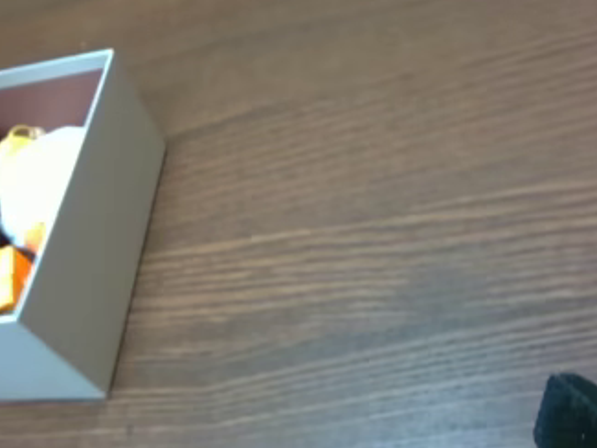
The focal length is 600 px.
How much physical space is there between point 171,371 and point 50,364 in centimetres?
6.5

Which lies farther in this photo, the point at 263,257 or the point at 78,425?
the point at 263,257

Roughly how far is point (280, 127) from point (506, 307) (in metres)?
0.196

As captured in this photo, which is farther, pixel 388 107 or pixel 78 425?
pixel 388 107

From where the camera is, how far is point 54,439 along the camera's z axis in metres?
0.313

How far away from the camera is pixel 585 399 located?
0.285 ft

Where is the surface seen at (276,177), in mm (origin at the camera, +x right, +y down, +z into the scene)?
(-15, -31, 392)

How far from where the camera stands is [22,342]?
26.8 centimetres

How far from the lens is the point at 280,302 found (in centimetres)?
33.5

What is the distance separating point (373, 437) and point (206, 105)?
0.276m

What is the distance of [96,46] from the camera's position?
1.788ft

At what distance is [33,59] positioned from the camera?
0.557 meters

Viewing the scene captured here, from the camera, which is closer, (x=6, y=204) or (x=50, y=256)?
(x=50, y=256)

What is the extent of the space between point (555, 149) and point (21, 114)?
35.6 centimetres

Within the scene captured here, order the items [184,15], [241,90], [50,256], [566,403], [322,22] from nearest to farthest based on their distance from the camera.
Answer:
[566,403], [50,256], [241,90], [322,22], [184,15]

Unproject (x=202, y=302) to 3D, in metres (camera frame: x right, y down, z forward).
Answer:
(-0.056, 0.045, 0.345)

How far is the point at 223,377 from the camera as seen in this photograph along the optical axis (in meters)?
0.315

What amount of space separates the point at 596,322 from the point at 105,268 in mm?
249

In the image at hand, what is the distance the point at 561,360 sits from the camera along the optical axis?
28.5 cm

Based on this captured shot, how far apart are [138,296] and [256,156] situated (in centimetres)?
12.3

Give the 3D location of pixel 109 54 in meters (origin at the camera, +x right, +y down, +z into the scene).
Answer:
(-0.120, -0.108, 0.363)

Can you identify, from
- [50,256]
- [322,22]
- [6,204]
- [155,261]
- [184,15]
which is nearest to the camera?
[50,256]

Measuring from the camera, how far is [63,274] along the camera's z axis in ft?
0.935
